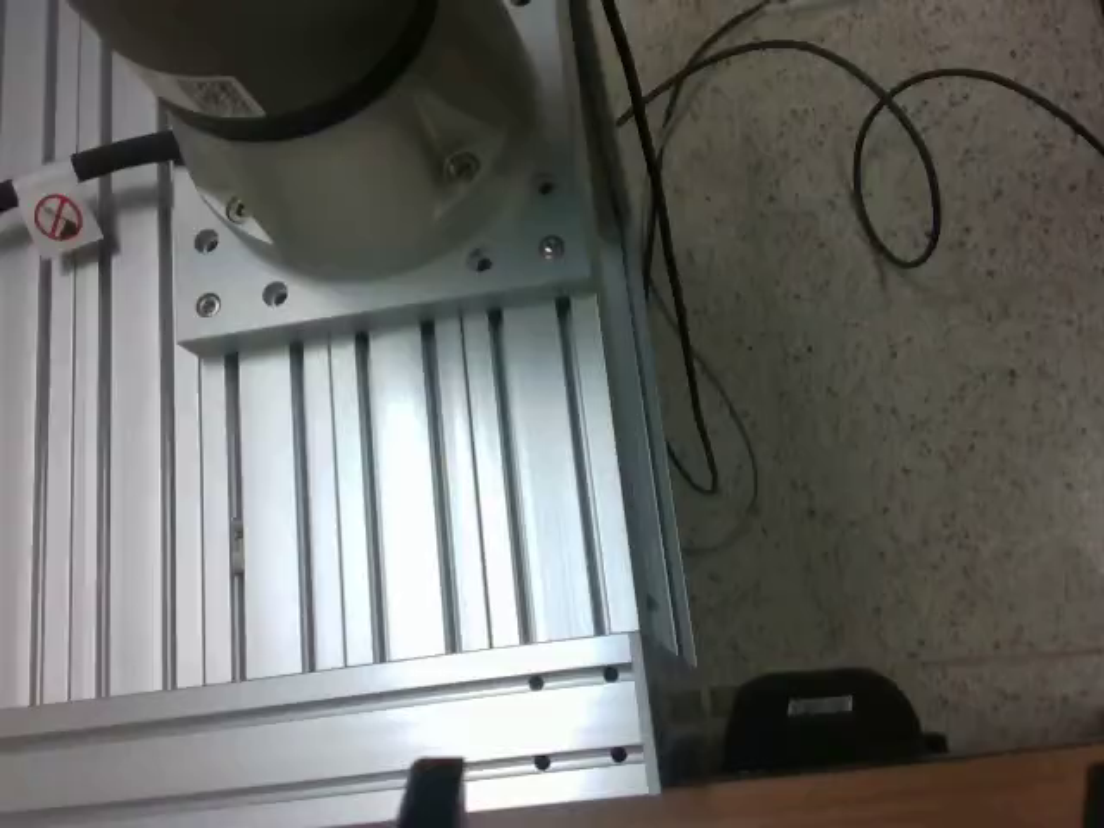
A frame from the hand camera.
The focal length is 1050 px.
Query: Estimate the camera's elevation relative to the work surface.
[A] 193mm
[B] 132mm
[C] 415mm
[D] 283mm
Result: [C]
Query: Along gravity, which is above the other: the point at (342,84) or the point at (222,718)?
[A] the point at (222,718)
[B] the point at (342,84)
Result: [B]
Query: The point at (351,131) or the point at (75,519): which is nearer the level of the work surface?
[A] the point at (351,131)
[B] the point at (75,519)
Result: [B]
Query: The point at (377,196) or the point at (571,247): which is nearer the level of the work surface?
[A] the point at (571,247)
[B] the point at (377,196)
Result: [A]
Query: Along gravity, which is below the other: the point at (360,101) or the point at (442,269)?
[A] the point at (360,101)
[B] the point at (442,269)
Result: [B]
